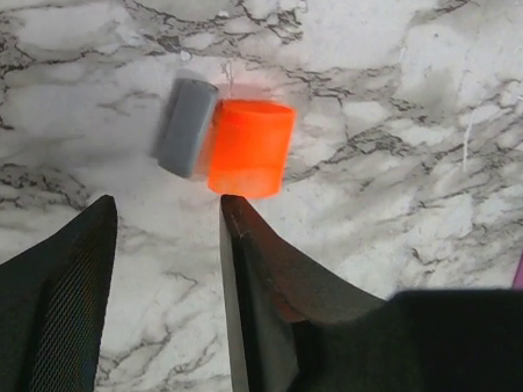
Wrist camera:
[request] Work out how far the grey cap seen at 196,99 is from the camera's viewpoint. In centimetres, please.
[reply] That's 16.0 cm.
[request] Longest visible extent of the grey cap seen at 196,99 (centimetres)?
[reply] 3.1 cm end to end.
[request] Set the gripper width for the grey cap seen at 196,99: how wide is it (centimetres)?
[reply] That'd be about 1.3 cm.
